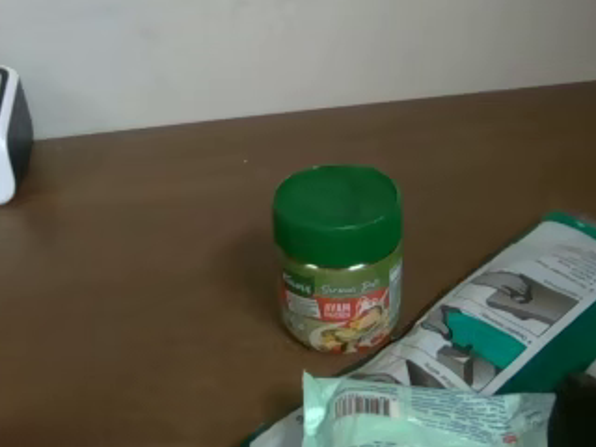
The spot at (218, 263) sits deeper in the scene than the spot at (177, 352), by 0.069 m.
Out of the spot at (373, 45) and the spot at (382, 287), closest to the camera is the spot at (382, 287).
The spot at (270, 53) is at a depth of 0.584 m.
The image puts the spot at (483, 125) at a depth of 0.565 m.
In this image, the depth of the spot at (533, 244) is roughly 0.386 m.
